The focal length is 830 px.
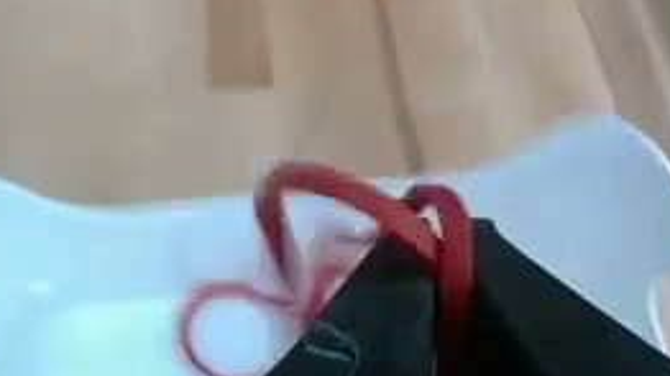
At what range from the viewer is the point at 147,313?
0.864ft

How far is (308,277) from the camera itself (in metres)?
0.27

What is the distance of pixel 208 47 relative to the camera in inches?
12.43

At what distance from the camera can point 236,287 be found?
0.27 meters

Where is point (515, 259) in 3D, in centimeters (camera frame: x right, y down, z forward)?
(2.0, 0.8, 9.2)

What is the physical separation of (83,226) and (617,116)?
8.00 inches

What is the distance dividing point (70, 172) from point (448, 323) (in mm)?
222

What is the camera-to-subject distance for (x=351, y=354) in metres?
0.07

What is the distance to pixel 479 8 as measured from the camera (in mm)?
336

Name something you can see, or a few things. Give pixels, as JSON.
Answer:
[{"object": "red rubber band", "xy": [441, 234]}]

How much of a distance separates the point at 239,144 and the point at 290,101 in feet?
0.09

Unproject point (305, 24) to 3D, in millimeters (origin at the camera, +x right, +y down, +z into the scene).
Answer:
(-11, -64, 325)

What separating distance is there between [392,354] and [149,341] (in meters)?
0.20

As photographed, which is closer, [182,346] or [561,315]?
[561,315]

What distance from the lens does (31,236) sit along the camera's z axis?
8.64 inches

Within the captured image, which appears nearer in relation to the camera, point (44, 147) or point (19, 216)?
point (19, 216)

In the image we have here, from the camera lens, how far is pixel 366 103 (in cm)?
31.0

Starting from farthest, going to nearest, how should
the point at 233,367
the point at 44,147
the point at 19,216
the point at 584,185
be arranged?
the point at 44,147, the point at 233,367, the point at 584,185, the point at 19,216
